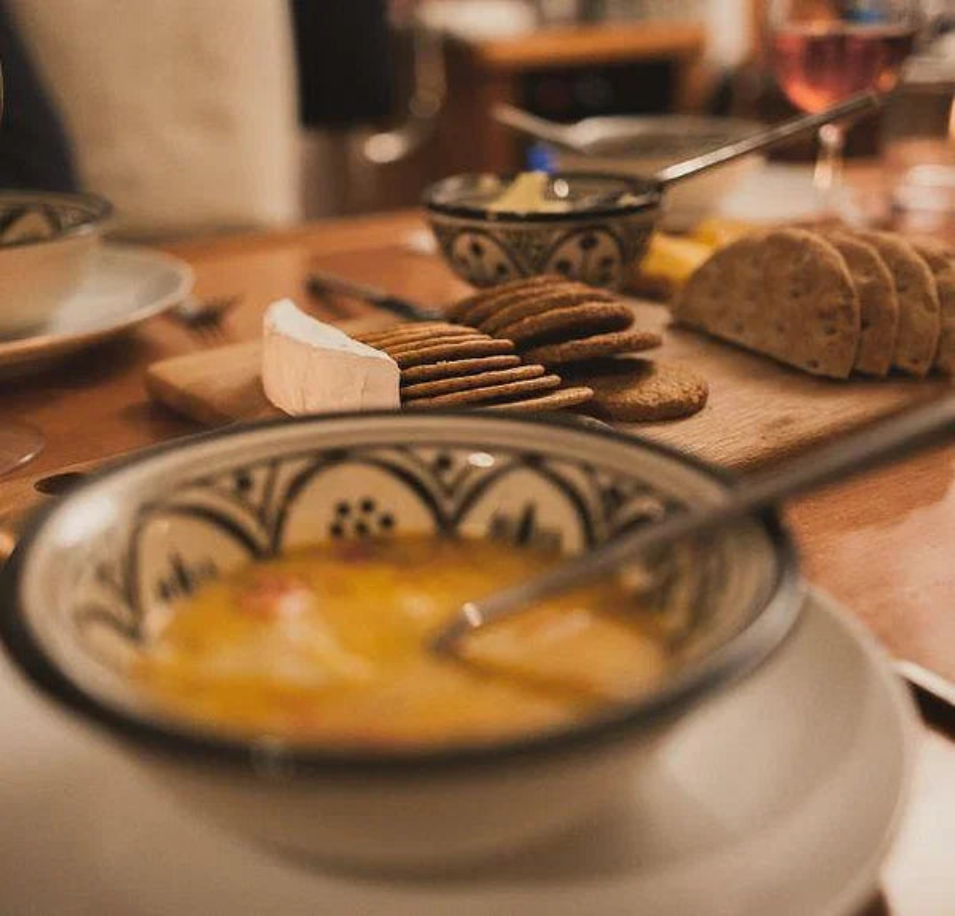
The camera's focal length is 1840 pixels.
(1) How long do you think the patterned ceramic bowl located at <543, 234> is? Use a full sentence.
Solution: Lengthwise, the patterned ceramic bowl located at <543, 234> comes in at around 11 cm.
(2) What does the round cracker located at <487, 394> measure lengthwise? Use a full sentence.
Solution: The actual length of the round cracker located at <487, 394> is close to 7 cm.
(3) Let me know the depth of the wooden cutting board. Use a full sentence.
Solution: Seen from the camera, the wooden cutting board lies at a depth of 79 cm.
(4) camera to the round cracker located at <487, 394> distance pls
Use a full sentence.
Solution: The range from the camera to the round cracker located at <487, 394> is 77 cm.
